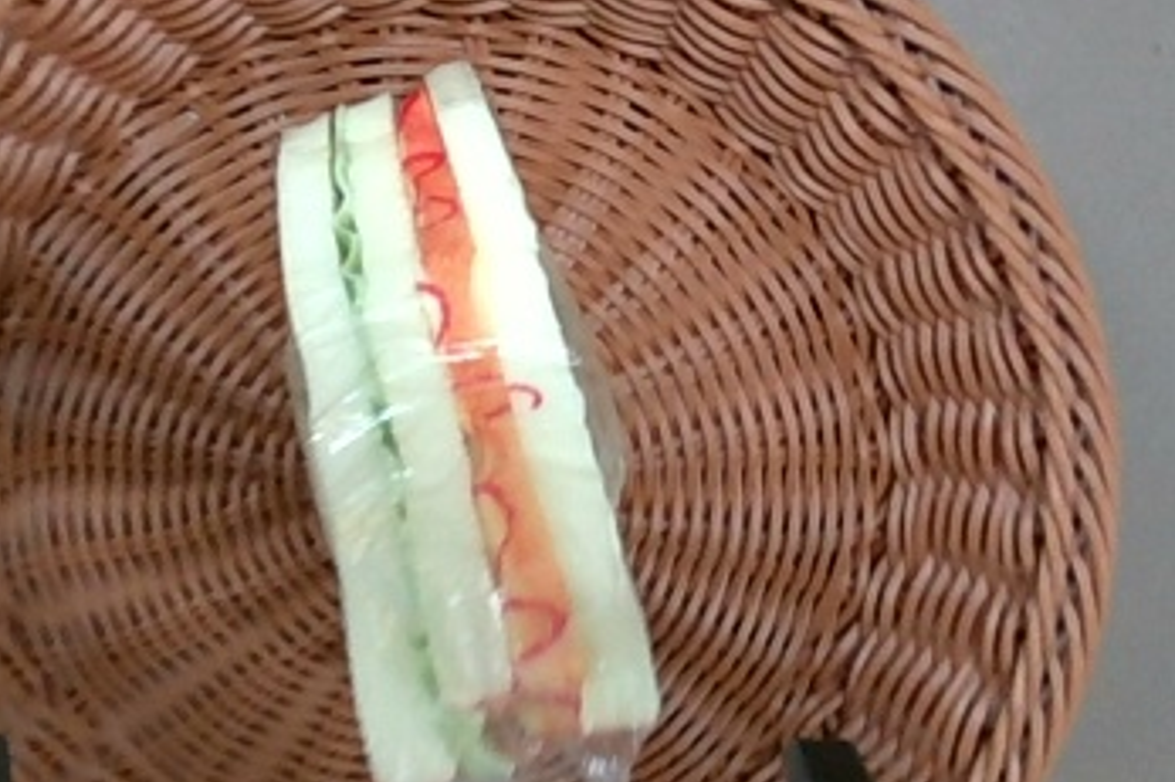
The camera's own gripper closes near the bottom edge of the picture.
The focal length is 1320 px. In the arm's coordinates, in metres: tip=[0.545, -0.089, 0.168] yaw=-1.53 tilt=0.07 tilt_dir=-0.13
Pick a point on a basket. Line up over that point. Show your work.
Basket: at (868, 289)
Going straight down, the gripper lands at: (425, 641)
Offset right in the picture ≈ 0.100 m
Offset up in the picture ≈ 0.048 m
Picture right, in the arm's axes = (cos(yaw), sin(yaw)) = (cos(-1.53), sin(-1.53)) = (0.041, -0.999)
Picture up, in the arm's axes = (-sin(yaw), cos(yaw)) = (0.999, 0.041)
Move = offset right × picture right + offset up × picture up = 0.100 × (0.041, -0.999) + 0.048 × (0.999, 0.041) = (0.052, -0.098) m
Target = tip + move = (0.545, -0.089) + (0.052, -0.098) = (0.597, -0.187) m
Distance to move = √(0.052² + (-0.098)²) = 0.111 m
Lined up already (within 0.02 m)? 0.111 ≥ 0.02, so no
